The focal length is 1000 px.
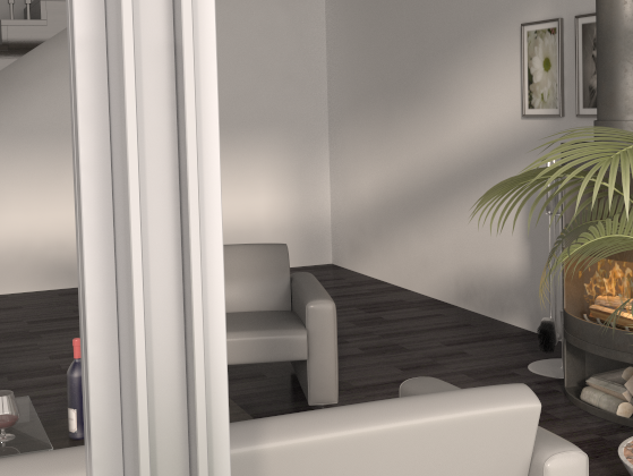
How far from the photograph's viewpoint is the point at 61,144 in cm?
820

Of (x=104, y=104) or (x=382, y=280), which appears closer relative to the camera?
(x=104, y=104)

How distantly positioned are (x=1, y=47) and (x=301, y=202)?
123 inches

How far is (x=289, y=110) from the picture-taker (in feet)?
29.3

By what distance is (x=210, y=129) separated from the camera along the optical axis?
172 centimetres

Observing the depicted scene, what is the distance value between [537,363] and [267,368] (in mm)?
1489

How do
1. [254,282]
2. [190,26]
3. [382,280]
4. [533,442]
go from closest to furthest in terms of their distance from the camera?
1. [190,26]
2. [533,442]
3. [254,282]
4. [382,280]

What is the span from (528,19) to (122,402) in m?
4.91

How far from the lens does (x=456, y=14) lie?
687 cm

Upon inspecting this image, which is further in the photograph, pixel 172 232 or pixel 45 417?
pixel 45 417

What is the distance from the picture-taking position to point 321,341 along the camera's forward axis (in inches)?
189

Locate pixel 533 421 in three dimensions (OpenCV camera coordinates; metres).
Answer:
(0.56, 0.47, 2.64)

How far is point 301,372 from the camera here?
16.6 feet

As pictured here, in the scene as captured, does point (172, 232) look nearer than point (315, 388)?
Yes

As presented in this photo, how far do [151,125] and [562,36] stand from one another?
4573 mm

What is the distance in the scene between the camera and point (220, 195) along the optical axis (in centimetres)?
174

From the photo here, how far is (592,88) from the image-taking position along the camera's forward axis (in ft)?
18.3

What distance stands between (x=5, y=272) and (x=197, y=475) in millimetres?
6826

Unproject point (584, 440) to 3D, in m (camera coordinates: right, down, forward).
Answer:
(1.14, 0.86, 4.36)

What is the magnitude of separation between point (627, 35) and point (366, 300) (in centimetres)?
351

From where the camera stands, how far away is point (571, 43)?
18.8 ft

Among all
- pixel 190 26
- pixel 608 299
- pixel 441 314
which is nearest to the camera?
pixel 190 26

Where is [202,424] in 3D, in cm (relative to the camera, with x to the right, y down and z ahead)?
(-19, 31, 172)
